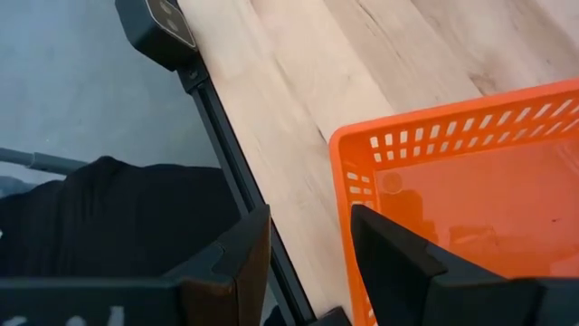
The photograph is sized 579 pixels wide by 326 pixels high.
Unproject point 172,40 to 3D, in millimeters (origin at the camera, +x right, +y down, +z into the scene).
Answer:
(-83, -90, 210)

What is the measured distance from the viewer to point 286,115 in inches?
8.30

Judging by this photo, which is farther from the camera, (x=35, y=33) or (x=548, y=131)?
(x=35, y=33)

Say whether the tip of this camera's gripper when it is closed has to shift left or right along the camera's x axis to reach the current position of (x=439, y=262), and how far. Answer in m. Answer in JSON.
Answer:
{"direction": "right", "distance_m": 0.023}

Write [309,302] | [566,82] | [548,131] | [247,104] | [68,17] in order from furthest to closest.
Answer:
1. [68,17]
2. [247,104]
3. [309,302]
4. [548,131]
5. [566,82]

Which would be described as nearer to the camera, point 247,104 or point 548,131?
point 548,131

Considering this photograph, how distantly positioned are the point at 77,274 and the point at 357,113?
326 millimetres

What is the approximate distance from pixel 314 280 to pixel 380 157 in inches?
3.46

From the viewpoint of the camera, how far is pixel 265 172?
0.210 metres

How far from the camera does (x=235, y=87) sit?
0.229 m

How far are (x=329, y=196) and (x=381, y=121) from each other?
0.072 m

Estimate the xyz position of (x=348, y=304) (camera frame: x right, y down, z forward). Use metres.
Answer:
(0.037, 0.084, 0.177)

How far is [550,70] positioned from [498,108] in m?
0.073

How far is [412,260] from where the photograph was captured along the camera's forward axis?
0.220 ft

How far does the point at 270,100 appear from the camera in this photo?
8.55 inches

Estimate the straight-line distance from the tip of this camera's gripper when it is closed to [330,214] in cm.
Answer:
8.3

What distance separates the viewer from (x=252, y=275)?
0.072m

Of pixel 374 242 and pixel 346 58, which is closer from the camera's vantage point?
pixel 374 242

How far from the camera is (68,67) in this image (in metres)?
1.435

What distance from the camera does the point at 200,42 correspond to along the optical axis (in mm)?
249

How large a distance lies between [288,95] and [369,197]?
0.094 m

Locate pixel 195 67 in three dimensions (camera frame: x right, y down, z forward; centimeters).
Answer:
(-7.6, -8.0, 24.0)

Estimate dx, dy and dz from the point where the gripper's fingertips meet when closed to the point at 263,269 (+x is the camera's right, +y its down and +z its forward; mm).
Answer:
(-18, 12, -23)

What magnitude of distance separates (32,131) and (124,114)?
61.1 cm

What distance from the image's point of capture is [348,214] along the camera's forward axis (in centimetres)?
13.2

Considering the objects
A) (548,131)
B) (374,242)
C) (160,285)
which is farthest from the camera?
(548,131)

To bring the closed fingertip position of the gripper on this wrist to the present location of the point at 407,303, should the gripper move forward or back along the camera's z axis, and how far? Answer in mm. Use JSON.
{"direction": "back", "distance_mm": 39}
